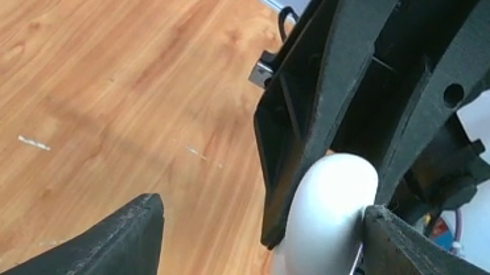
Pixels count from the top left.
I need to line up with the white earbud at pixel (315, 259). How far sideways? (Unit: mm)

17 mm to the right to line up with the white earbud at pixel (315, 259).

